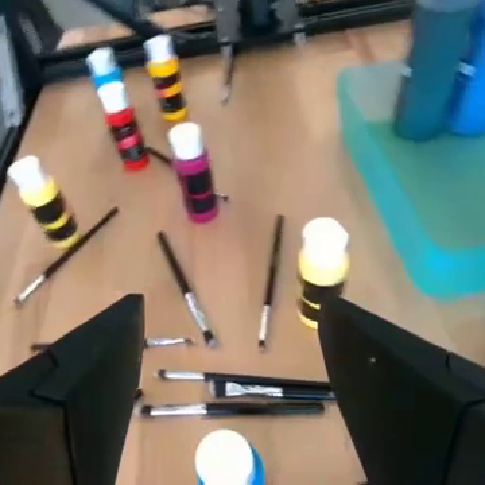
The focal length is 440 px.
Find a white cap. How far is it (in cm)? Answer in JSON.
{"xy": [222, 453], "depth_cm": 20.5}
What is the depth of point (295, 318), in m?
0.355
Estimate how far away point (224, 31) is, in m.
0.650
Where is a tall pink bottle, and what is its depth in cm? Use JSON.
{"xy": [185, 135], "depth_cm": 37.4}
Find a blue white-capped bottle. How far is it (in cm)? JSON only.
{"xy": [100, 59], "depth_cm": 50.3}
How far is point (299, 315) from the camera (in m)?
0.352
